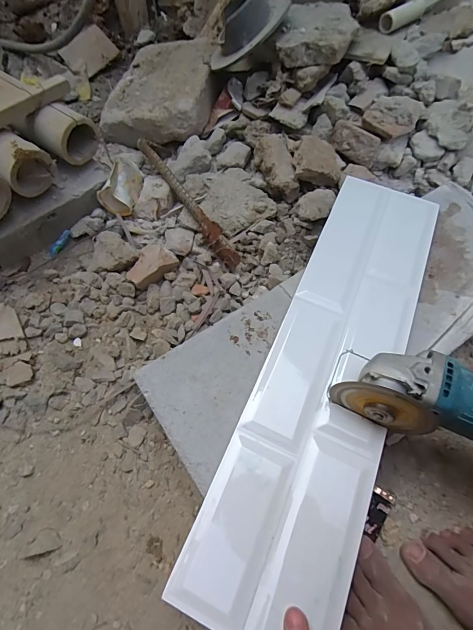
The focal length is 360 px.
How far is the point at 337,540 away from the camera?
34.6 centimetres

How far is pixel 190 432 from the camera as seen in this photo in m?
0.394

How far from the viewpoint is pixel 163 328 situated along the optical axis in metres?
0.535

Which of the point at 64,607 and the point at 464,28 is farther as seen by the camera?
the point at 464,28

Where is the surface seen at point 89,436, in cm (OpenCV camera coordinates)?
(-18.9, 15.6, 45.1)

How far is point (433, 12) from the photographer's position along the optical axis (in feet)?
2.277

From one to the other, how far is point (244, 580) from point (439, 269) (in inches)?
18.13

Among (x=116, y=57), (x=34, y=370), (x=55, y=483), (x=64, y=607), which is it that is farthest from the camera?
(x=116, y=57)

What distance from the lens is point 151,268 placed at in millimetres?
538

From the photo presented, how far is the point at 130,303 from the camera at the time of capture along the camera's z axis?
0.544 meters

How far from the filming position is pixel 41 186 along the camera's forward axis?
20.81 inches

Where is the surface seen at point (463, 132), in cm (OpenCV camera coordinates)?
(37.6, -30.5, 60.9)

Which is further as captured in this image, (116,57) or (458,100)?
(116,57)

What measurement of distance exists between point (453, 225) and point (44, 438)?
663 millimetres

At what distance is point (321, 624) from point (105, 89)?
3.354 ft

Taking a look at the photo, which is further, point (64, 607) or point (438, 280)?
point (438, 280)

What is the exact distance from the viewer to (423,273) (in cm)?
52.0

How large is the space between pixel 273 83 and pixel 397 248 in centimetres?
36.6

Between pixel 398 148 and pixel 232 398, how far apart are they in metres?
0.529

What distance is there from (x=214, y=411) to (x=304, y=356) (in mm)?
126

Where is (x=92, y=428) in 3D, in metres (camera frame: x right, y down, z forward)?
(-0.188, 0.146, 0.457)

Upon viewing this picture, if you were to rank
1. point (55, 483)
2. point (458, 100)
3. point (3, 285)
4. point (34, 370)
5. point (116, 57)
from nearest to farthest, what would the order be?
point (55, 483) → point (34, 370) → point (3, 285) → point (458, 100) → point (116, 57)

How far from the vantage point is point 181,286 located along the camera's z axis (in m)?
0.548
